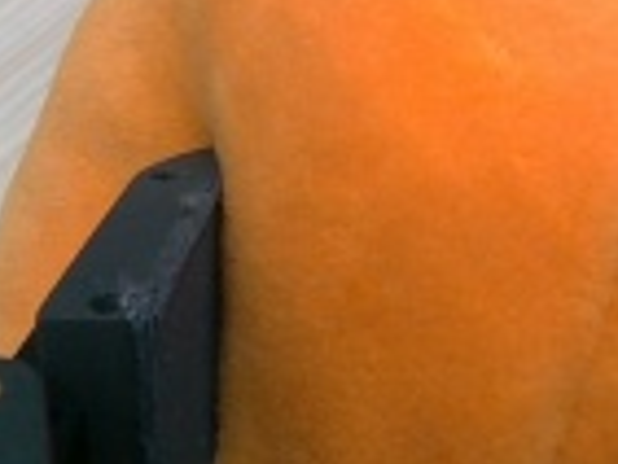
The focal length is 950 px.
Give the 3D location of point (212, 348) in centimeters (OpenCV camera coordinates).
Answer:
(-0.8, 1.0, 8.8)

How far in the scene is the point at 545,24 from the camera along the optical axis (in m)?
0.077

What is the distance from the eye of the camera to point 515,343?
0.077 metres

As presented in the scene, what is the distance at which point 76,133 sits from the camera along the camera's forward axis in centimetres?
10.9

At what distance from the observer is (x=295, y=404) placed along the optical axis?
84 millimetres

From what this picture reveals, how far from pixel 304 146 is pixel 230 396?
24mm

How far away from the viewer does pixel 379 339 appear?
0.080 meters

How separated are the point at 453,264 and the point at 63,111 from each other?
0.056 metres

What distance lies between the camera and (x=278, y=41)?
0.274 ft

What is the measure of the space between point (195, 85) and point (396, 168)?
27mm

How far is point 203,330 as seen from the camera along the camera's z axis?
0.084 meters

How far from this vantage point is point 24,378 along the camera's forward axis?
0.233 ft

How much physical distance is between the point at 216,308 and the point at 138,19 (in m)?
0.036

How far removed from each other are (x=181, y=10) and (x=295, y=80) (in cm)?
2.2

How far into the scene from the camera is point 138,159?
101 mm

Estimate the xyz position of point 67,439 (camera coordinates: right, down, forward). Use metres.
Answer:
(-0.017, 0.015, 0.072)

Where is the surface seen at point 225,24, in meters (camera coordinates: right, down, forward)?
(-0.008, -0.019, 0.088)
